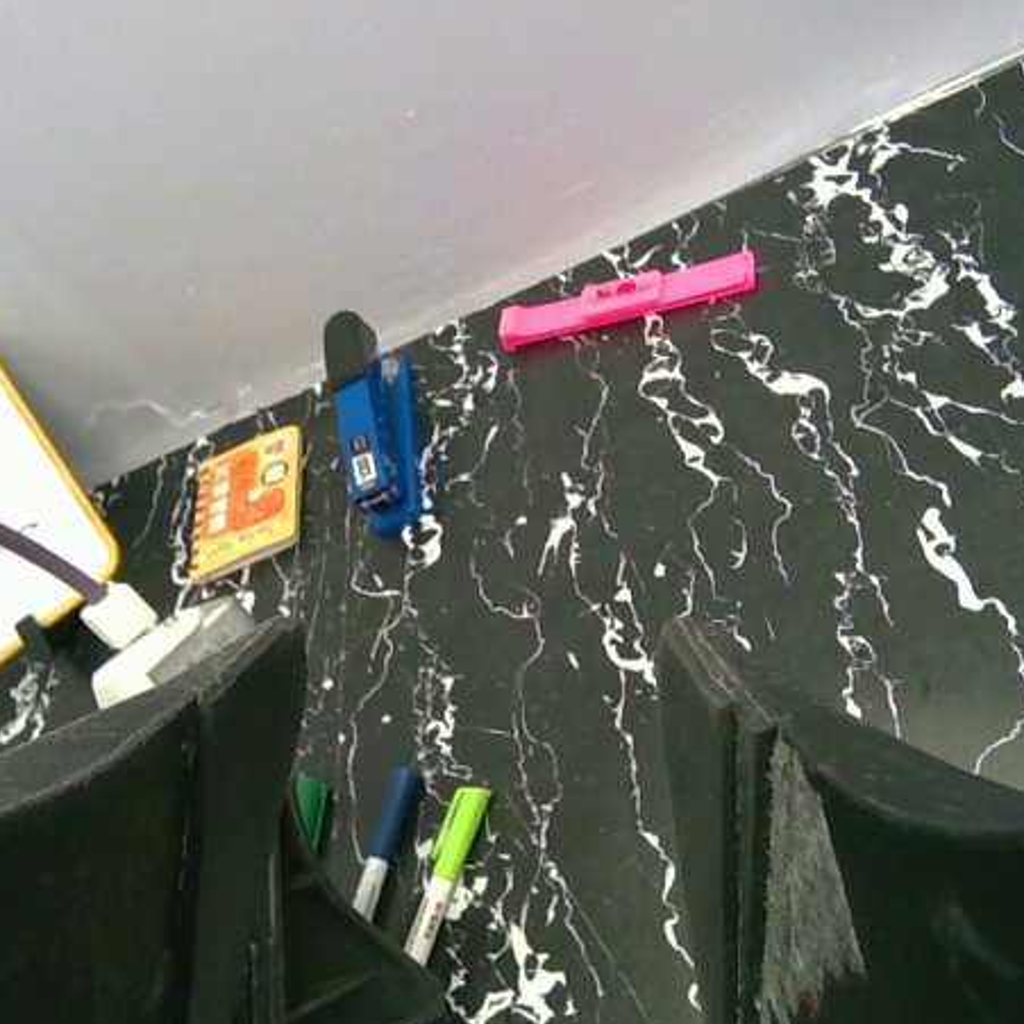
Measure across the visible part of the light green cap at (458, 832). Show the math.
True size: about 3.9 cm
Edge pixels: (440, 877), (476, 789)
Size in the image = sqrt((476 - 440)^2 + (877 - 789)^2) = 95 px
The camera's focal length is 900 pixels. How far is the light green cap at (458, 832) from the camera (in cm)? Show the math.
Distance from the camera = focal length * true size / size in the image = 900 * 3.9 / 95 = 36.9 cm
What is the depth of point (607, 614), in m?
0.427
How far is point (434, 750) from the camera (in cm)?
42.6
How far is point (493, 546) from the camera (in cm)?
48.2
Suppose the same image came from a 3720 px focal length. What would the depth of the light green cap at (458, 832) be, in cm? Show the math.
Distance from the camera = focal length * true size / size in the image = 3720 * 3.9 / 95 = 152.7 cm
